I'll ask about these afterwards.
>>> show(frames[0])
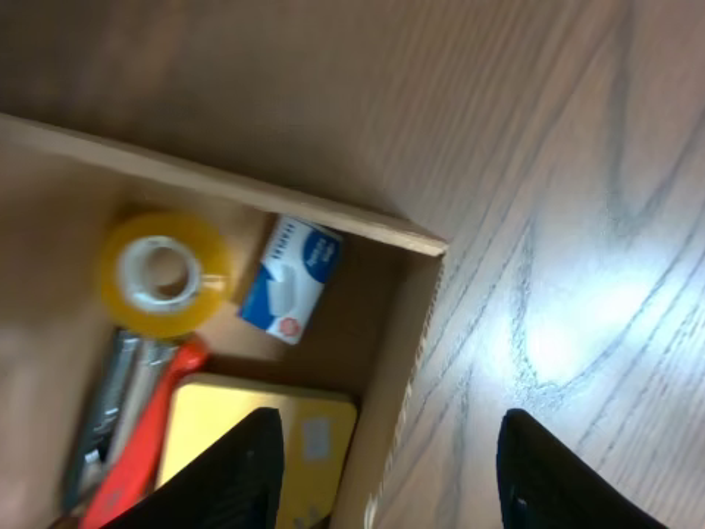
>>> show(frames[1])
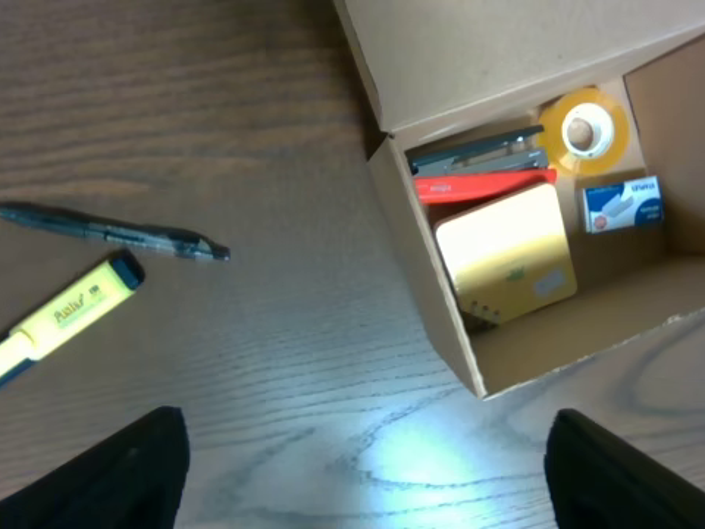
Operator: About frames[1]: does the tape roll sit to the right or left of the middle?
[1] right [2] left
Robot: 1
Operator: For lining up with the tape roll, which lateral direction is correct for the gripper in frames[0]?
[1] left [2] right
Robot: 1
